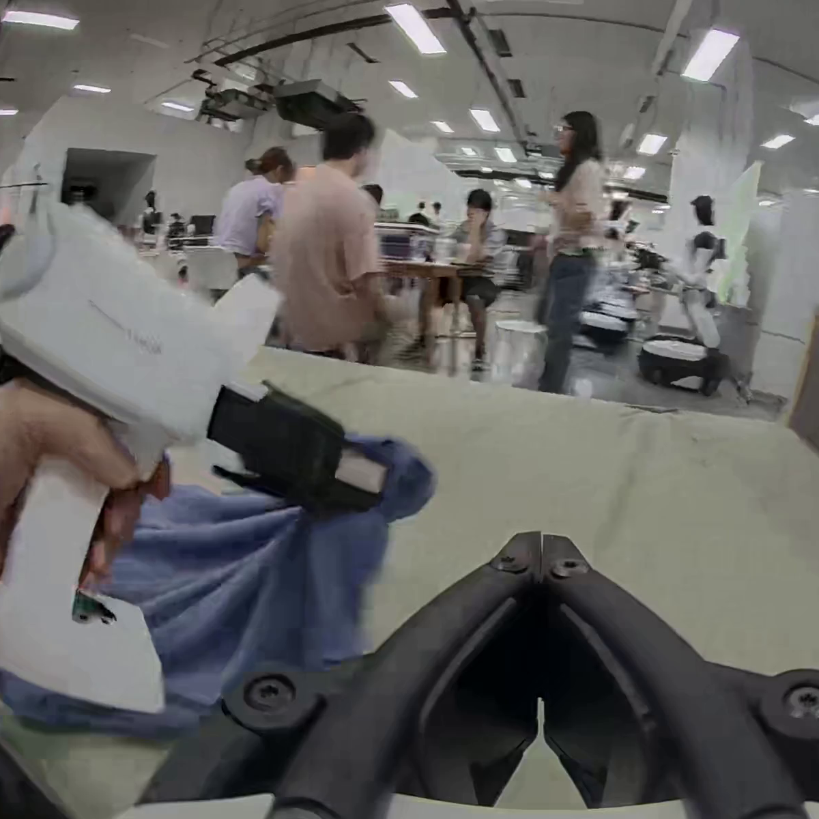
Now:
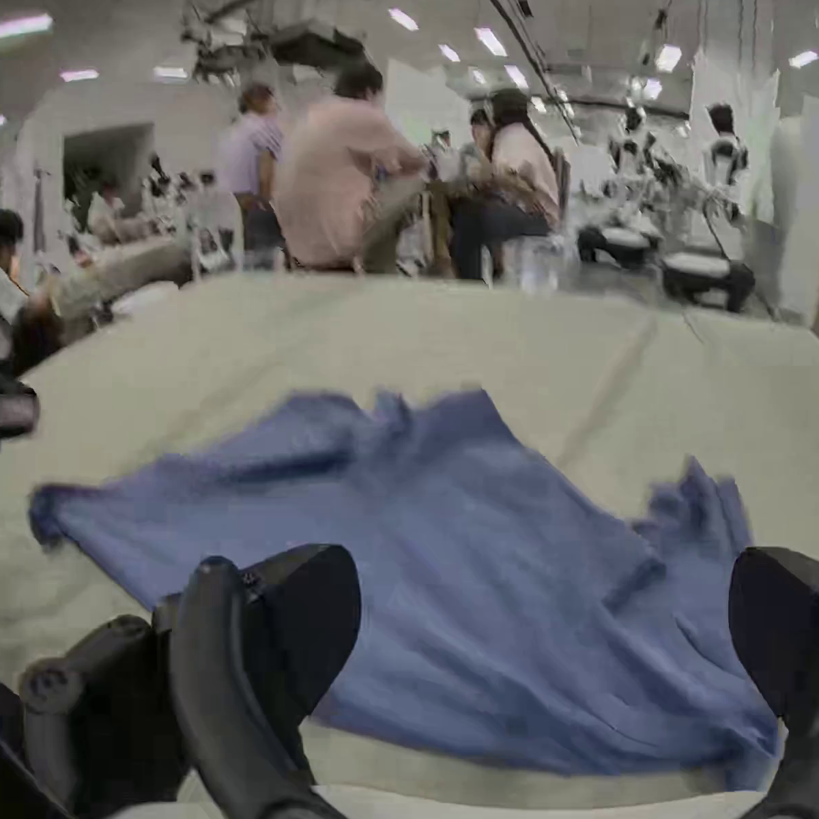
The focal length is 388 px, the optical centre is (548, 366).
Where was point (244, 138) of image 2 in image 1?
[248, 200]
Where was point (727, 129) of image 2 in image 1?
[708, 220]
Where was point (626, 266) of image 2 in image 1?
[602, 348]
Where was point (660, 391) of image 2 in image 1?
[661, 501]
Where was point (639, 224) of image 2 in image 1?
[618, 308]
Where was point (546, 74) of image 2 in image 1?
[532, 153]
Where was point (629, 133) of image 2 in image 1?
[612, 222]
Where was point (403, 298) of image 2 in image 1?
[404, 396]
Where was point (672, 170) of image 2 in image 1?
[652, 259]
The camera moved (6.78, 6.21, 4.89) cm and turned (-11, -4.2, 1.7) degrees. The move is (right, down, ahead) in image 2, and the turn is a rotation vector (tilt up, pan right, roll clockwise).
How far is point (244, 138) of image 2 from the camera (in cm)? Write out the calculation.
Match in image 1: (248, 200)
Lens distortion: too large to triangulate
Depth by eye ≈ 119.7 cm
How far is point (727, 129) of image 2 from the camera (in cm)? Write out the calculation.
Match in image 1: (708, 220)
Lens distortion: too large to triangulate
Depth by eye ≈ 231.6 cm
